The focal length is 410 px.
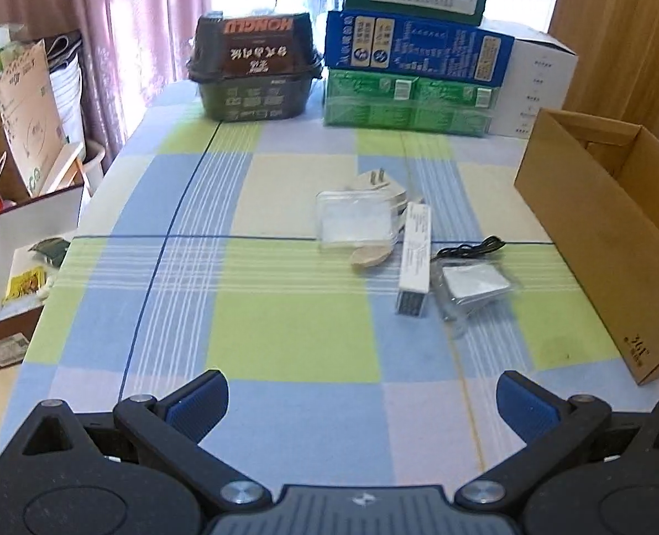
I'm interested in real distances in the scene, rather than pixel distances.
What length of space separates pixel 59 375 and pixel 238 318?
180mm

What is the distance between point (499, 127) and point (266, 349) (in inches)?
21.09

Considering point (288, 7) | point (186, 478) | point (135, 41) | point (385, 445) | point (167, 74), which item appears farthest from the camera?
point (167, 74)

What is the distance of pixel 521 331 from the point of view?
0.364 meters

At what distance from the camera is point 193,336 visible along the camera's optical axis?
346mm

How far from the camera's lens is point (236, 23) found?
0.484m

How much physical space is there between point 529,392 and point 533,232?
42.2 cm

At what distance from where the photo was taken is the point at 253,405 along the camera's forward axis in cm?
30.5

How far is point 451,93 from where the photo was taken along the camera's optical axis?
0.563m

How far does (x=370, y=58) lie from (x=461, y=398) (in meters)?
0.465

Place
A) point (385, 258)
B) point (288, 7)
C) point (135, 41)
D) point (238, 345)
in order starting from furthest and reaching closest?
point (135, 41)
point (288, 7)
point (385, 258)
point (238, 345)

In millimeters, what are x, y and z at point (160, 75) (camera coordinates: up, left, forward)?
(755, 683, 1410)

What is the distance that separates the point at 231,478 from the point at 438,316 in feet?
1.092

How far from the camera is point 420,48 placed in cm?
52.0

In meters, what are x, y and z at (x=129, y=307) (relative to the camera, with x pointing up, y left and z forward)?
(-0.037, 0.193, 0.362)

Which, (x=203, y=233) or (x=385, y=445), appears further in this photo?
(x=203, y=233)

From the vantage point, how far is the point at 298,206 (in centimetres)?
47.5

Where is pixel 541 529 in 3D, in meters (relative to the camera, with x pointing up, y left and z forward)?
(-0.038, -0.030, 0.045)

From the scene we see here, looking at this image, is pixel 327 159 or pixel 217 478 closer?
pixel 217 478

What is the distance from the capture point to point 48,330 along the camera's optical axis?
0.333 meters

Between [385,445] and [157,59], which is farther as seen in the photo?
[157,59]

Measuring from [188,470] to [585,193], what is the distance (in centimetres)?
45.4

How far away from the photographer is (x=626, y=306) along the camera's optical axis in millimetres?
333
